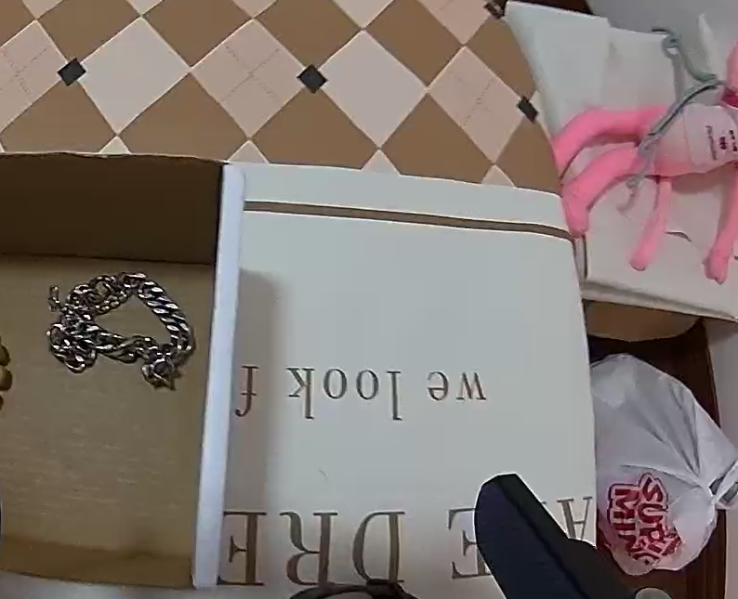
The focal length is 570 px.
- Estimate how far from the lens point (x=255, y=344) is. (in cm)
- I'd estimate 21.7 cm.
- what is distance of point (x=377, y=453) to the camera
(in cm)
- Its depth is about 21.5 cm.
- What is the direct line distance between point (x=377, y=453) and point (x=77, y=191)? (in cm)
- 14.4 cm
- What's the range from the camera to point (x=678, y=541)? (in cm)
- Depth: 53.2 cm.
